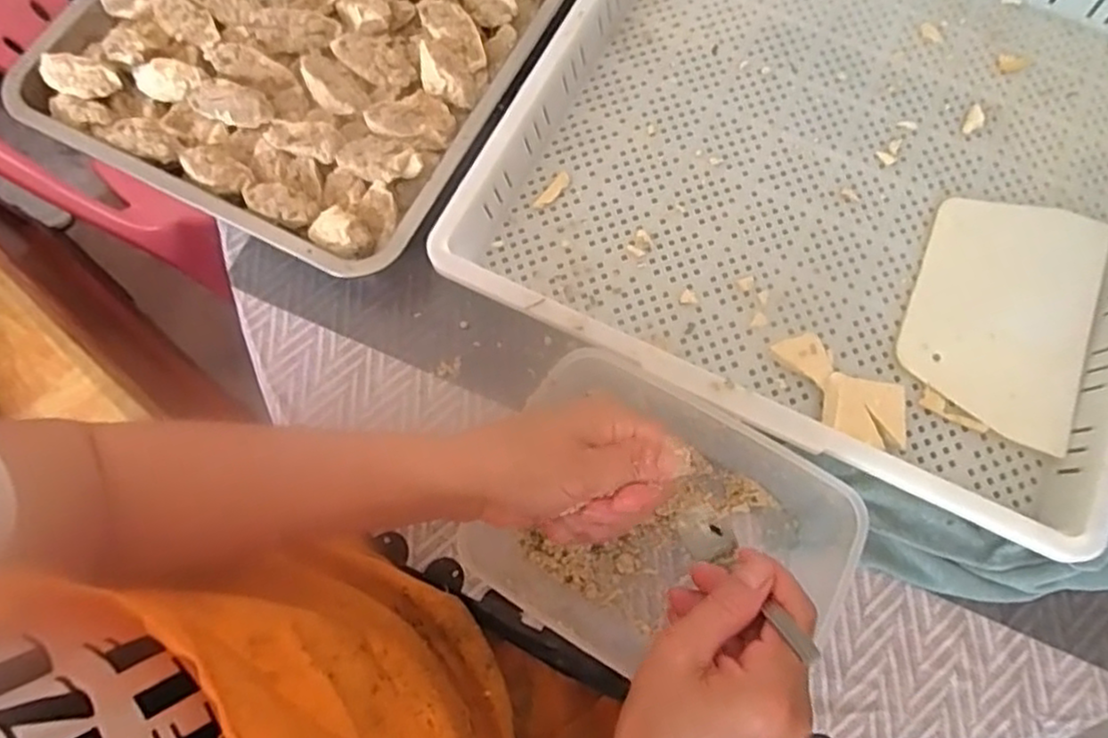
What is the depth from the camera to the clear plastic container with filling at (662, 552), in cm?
41.7
